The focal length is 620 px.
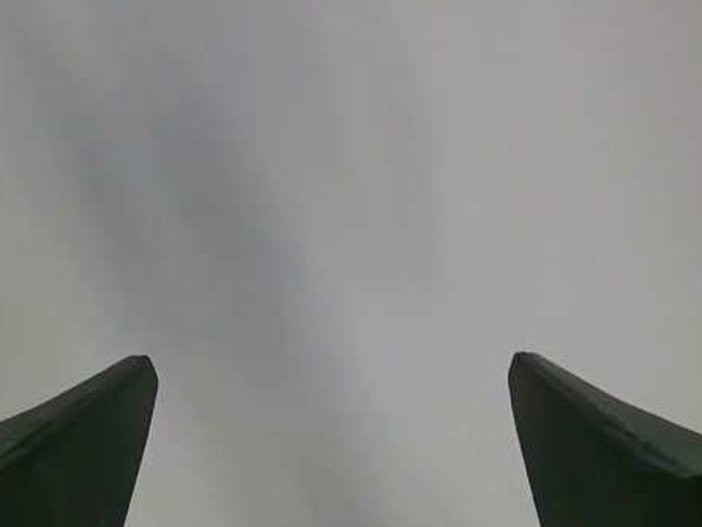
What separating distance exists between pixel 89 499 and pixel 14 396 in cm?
23.3

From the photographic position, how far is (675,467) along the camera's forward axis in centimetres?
7.8

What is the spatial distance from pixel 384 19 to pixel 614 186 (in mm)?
123

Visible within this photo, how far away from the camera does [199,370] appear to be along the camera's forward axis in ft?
0.97

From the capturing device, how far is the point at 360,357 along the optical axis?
0.29 metres

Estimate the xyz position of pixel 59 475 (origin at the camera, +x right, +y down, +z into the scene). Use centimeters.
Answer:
(-4.7, 3.4, 9.4)

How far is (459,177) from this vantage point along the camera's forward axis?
0.889ft

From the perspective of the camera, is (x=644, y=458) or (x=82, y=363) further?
(x=82, y=363)

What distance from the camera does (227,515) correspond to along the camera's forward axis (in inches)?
12.38

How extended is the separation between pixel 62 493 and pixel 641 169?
0.26m

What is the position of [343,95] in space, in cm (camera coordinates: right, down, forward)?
(-0.4, -7.1, 26.4)

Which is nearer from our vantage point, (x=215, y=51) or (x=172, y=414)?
(x=215, y=51)

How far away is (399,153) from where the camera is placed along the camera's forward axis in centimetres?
26.9

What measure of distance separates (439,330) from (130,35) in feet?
0.62

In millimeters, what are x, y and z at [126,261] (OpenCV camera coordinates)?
(-105, -1, 283)

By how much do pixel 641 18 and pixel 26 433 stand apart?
26.6 centimetres

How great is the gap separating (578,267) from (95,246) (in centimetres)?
22.3

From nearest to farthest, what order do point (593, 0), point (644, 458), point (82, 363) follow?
point (644, 458) → point (593, 0) → point (82, 363)

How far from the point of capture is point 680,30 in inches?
10.01

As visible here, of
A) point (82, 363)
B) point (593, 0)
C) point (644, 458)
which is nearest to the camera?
point (644, 458)

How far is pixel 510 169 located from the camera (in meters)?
0.27

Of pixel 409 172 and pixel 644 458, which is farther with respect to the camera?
pixel 409 172

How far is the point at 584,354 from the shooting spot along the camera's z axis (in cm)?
28.9
